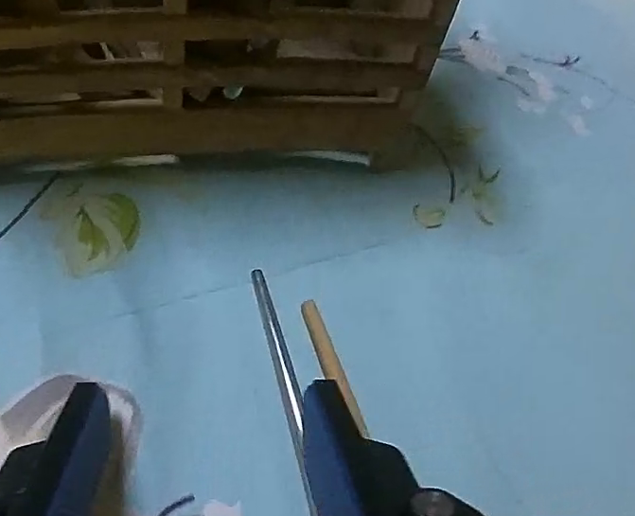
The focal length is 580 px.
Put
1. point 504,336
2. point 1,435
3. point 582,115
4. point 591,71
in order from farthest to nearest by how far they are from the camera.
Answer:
point 591,71 > point 582,115 > point 504,336 > point 1,435

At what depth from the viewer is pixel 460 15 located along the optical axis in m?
0.26

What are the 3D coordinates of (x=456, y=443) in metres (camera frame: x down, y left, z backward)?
(0.047, -0.037, -0.142)

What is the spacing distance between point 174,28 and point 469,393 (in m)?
0.12

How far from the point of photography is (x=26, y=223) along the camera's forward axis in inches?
5.80

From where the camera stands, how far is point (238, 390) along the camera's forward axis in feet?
0.45

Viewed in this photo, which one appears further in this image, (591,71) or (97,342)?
(591,71)

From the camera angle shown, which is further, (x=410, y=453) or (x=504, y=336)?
(x=504, y=336)

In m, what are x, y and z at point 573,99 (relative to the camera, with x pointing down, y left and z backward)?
(-0.069, -0.118, -0.241)

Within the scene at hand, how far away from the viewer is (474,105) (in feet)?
0.72

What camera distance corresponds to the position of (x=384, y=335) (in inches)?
6.06

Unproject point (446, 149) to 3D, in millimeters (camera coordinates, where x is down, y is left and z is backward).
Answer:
(-38, -46, -201)

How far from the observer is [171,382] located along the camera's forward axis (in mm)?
133

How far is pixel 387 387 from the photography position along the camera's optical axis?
0.479ft

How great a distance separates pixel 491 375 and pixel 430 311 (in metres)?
0.03

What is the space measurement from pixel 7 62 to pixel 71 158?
3.8 centimetres

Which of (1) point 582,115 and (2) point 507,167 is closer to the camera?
(2) point 507,167

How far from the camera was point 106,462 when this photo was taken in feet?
0.38

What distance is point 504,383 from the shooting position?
0.15 meters

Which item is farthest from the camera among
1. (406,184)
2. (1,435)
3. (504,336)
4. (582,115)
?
(582,115)

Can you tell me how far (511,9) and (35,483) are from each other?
29.5 centimetres

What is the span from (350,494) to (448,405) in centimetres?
6.3

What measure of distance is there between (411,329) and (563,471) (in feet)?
0.20
